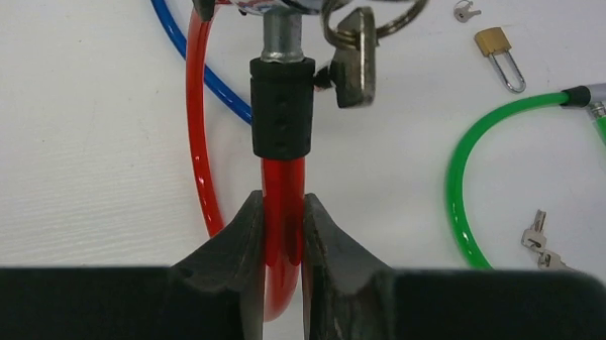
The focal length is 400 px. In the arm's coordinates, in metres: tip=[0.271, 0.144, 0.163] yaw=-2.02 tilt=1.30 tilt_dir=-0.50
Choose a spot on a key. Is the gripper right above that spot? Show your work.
Key: at (532, 239)
Spot straight below the gripper: (284, 203)
Gap right in the image ~ 0.237 m
Gap up in the image ~ 0.027 m, ignoring height (the point only appears below the landing spot because of the viewpoint)
Image right, in the arm's axes = (cos(yaw), sin(yaw)) = (cos(-2.02), sin(-2.02)) = (-0.434, -0.901)
Image up, in the arm's axes = (-sin(yaw), cos(yaw)) = (0.901, -0.434)
Move = gap right * image right + gap up * image up = 0.237 * (-0.434, -0.901) + 0.027 * (0.901, -0.434) = (-0.079, -0.225) m
Goal = tip + move = (0.271, 0.144) + (-0.079, -0.225) = (0.192, -0.081) m
Distance to move = sqrt((-0.079)**2 + (-0.225)**2) = 0.238 m
Lined up (within 0.02 m)? 0.238 >= 0.02, so no
